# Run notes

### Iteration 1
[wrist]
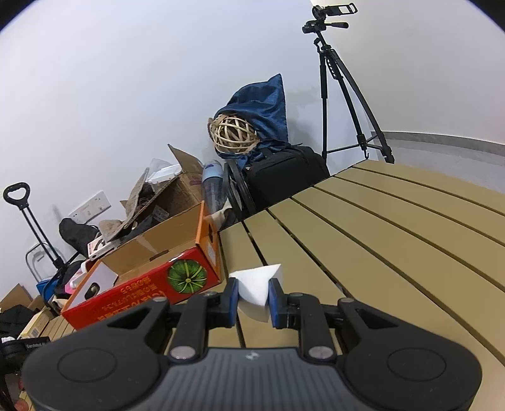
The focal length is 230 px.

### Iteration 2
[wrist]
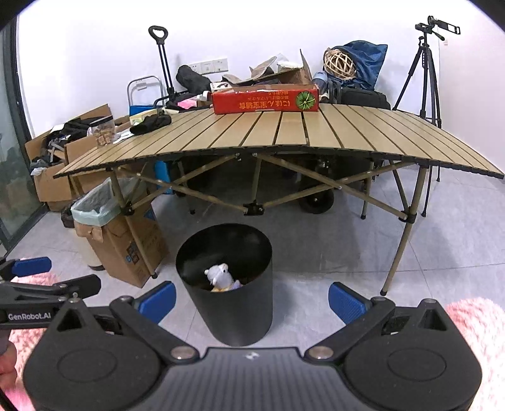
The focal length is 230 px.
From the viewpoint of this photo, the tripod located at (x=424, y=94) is 86.7 cm away.
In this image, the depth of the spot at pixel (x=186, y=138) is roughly 49.6 cm.
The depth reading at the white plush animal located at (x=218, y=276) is 63.1 cm.
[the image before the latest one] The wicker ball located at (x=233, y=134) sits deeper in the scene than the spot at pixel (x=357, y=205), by 50.1 cm.
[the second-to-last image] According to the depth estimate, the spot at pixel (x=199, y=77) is 89.9 cm from the camera.
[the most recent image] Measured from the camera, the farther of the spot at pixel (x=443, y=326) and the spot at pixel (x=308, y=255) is the spot at pixel (x=308, y=255).
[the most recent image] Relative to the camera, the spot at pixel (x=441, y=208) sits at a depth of 102.2 cm.
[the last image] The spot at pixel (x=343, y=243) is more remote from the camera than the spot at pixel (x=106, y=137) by 27.1 cm.
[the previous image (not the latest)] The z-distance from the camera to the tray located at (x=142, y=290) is 32.2 cm.
